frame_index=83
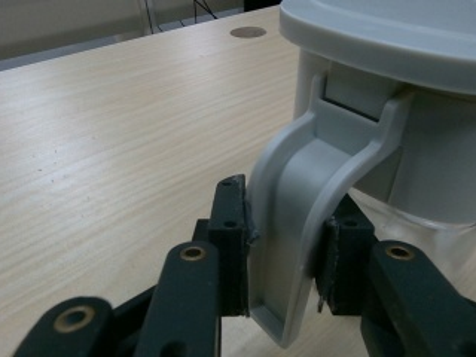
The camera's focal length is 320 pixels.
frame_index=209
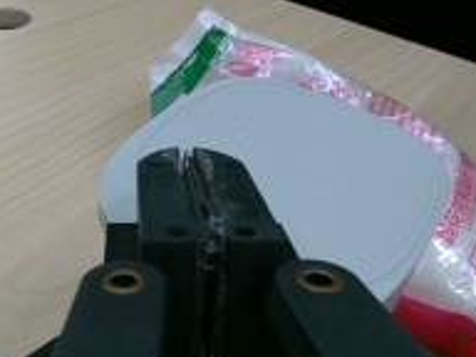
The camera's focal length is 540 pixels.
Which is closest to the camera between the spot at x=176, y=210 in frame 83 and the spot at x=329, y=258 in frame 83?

The nearer one is the spot at x=329, y=258 in frame 83.

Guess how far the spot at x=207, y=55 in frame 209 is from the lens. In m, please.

The spot at x=207, y=55 in frame 209 sits about 0.31m away.

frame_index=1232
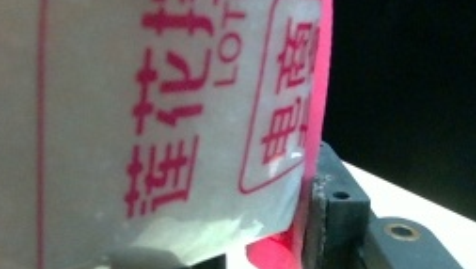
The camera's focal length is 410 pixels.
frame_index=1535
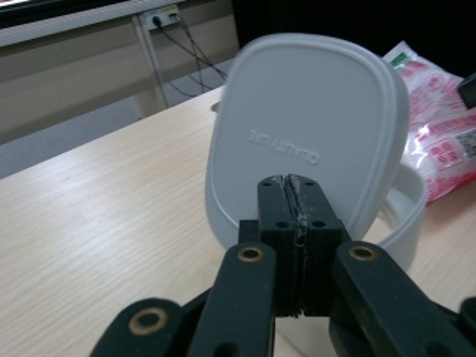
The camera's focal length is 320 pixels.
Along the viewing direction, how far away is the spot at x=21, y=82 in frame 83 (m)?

0.33m from the camera.

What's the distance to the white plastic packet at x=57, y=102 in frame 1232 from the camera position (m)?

The depth is 0.05m.

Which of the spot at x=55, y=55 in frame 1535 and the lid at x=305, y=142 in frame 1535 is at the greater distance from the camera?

Looks like the spot at x=55, y=55 in frame 1535.

